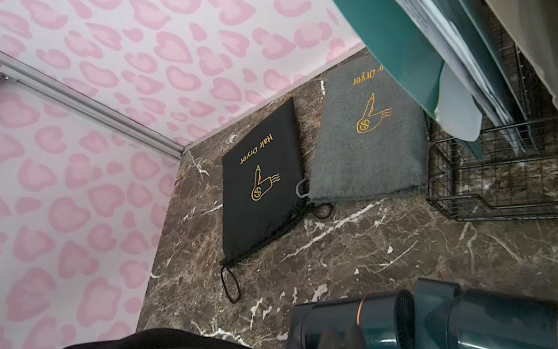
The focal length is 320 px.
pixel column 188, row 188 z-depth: 81.1 cm
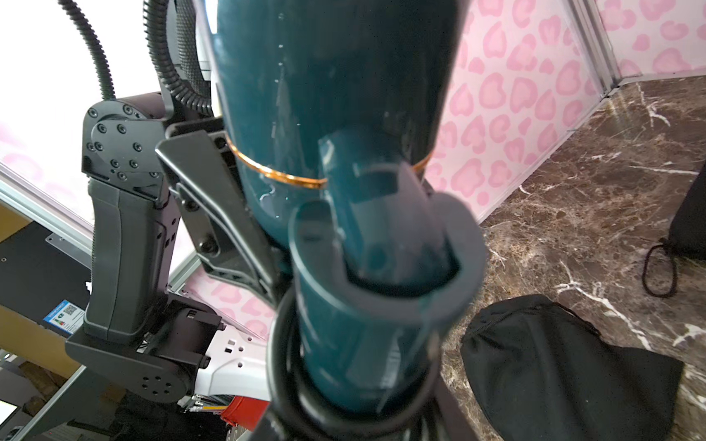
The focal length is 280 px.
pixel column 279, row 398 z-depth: 6.6 cm
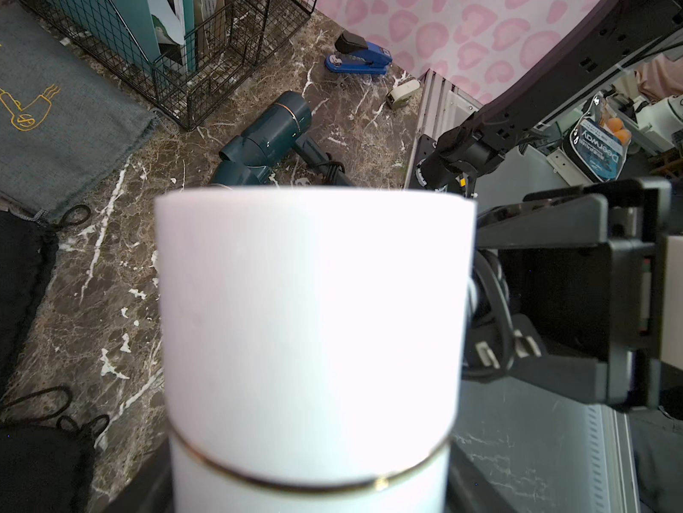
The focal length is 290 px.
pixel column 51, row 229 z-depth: 29.0 cm
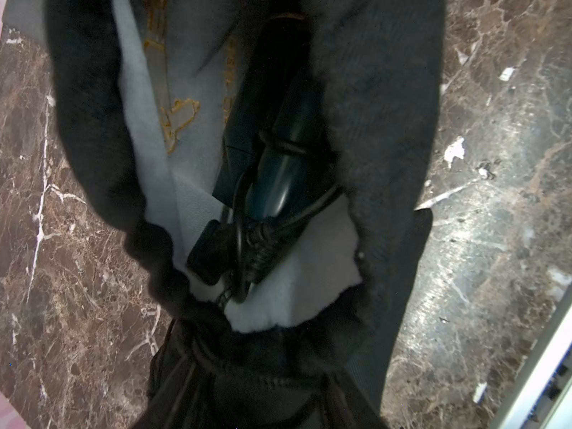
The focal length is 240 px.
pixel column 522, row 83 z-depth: 17.9 cm
